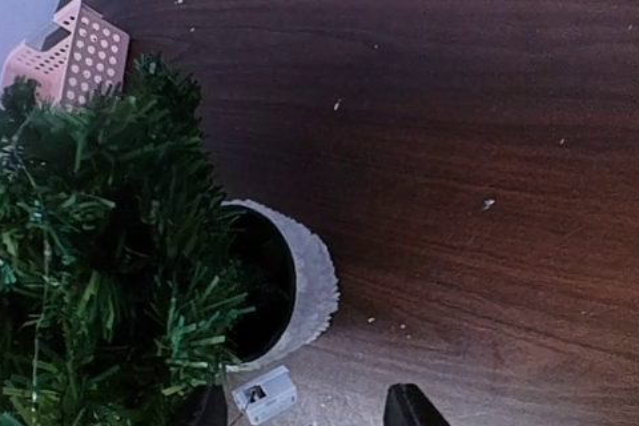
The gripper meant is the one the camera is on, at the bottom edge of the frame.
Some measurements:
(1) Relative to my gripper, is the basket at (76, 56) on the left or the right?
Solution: From what I can see, left.
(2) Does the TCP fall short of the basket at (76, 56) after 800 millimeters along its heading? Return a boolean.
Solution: False
